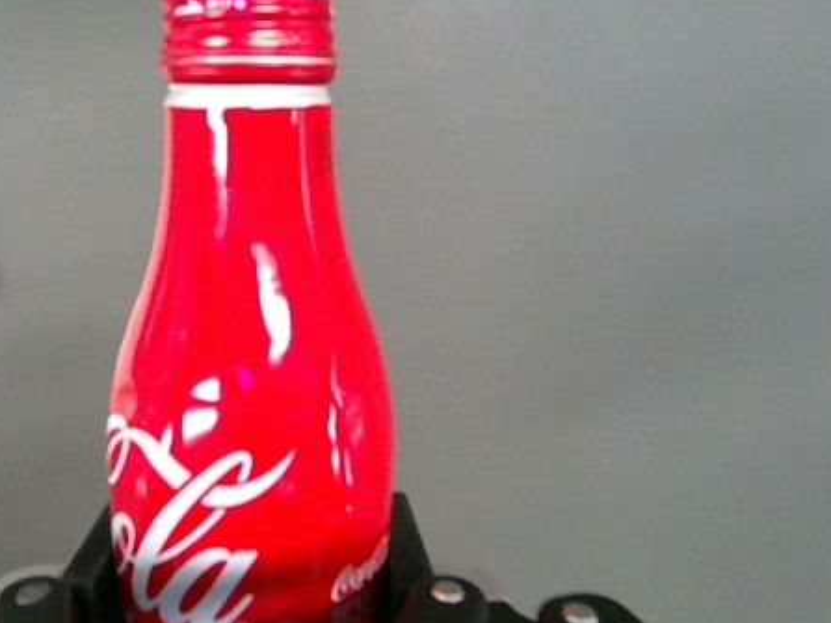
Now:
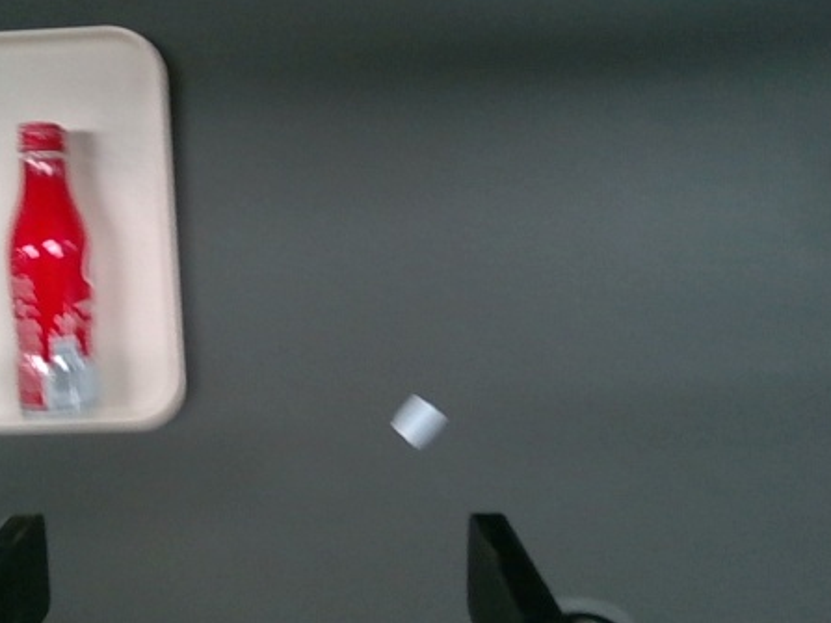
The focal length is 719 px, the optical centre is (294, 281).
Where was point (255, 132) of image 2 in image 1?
out of view
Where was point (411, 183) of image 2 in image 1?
hidden
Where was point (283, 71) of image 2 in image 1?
out of view
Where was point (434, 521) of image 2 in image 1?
hidden
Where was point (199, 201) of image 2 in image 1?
out of view
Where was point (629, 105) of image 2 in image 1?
out of view
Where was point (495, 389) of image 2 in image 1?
hidden
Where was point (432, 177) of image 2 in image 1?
out of view
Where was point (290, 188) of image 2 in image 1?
[59, 35]
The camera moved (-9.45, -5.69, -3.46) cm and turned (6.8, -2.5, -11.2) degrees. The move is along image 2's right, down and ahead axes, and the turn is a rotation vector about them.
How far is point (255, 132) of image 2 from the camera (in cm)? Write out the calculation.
In image 1: out of view, so can't triangulate
Depth ≈ 48.8 cm
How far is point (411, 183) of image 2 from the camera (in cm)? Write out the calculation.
In image 1: hidden, so can't triangulate
Depth ≈ 48.9 cm
